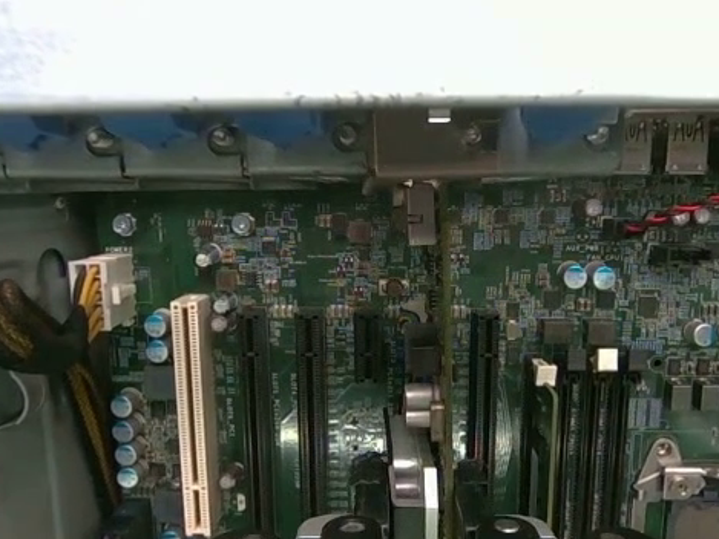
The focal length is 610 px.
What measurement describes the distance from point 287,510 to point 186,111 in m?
0.193

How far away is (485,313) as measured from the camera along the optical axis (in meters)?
0.208

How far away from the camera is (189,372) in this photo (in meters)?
0.207

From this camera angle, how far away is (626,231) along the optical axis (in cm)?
19.2

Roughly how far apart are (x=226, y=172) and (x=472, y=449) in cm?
15.1

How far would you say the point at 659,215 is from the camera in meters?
0.185

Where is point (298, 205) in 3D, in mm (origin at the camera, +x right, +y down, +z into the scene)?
(-21, -22, 210)

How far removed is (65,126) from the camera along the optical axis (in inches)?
3.86

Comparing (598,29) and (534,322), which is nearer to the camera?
(598,29)

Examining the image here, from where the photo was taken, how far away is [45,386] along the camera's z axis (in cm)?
18.5

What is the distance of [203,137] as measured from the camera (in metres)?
0.101

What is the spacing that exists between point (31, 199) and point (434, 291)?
0.431 feet

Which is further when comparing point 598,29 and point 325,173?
point 325,173

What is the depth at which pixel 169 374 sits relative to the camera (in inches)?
8.49

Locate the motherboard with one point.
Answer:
[641, 336]

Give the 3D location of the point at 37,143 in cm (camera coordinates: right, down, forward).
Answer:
(-5.1, -2.0, 9.9)

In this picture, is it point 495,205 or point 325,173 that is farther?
point 495,205

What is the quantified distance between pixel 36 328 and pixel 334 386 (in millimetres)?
98
